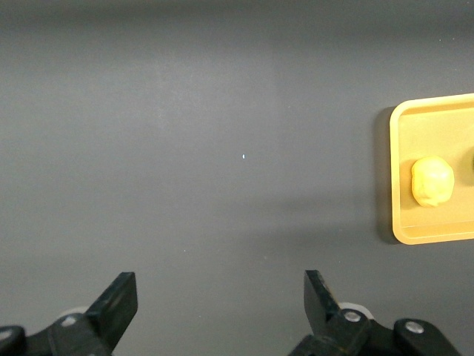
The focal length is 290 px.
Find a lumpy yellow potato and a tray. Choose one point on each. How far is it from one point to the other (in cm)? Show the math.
Lumpy yellow potato: at (432, 173), depth ≈ 50.2 cm
Tray: at (433, 126), depth ≈ 52.6 cm
Offset in the image plane ≈ 9.1 cm
Depth offset = 52.6 - 50.2 = 2.4 cm
Total distance = √(offset in the image plane² + depth offset²) = √(9.1² + 2.4²) = 9.4 cm
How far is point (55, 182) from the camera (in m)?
0.551
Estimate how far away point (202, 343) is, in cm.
60.1
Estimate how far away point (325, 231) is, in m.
0.561
